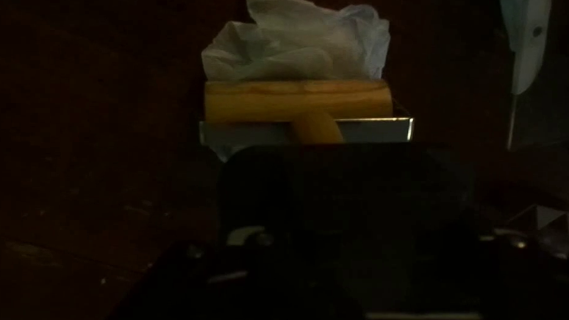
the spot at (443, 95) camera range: 13in.
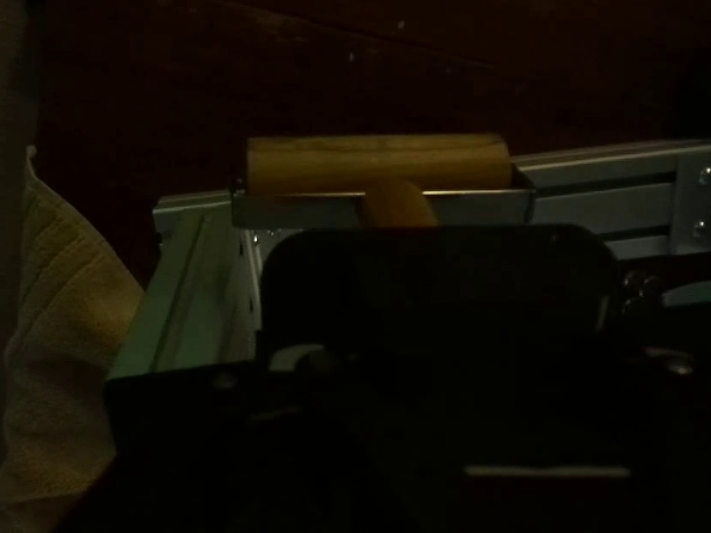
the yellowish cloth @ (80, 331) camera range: 18in.
